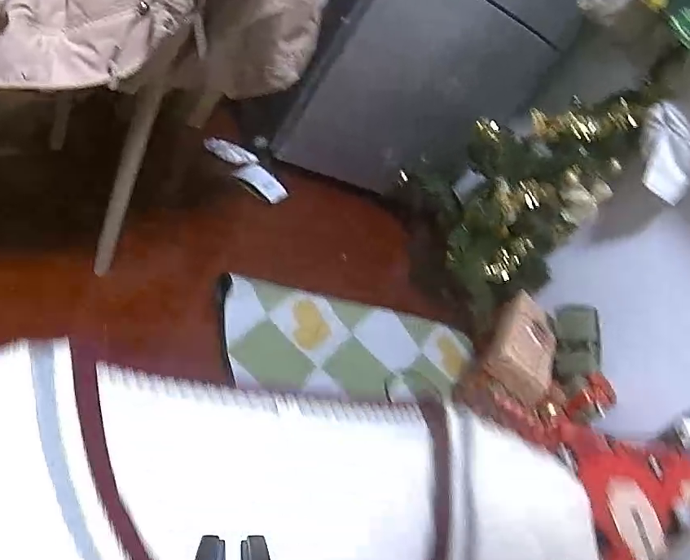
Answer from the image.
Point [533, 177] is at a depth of 1.30 metres.
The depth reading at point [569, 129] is 1.23 metres.
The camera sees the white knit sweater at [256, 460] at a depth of 0.22 metres.
